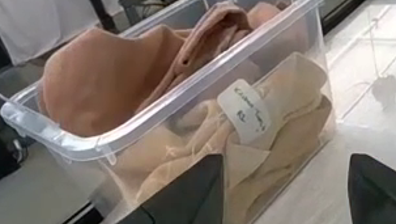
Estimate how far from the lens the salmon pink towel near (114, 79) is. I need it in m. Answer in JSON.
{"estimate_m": 0.34}
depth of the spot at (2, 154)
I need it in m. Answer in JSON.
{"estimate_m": 2.89}
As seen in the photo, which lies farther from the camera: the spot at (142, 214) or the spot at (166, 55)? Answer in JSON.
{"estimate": "spot at (166, 55)"}
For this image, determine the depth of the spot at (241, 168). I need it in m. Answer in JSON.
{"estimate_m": 0.33}
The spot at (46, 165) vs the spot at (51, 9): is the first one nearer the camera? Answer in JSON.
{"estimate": true}
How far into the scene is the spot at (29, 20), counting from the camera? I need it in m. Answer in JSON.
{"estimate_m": 4.29}
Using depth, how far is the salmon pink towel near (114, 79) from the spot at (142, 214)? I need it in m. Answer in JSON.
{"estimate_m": 0.28}
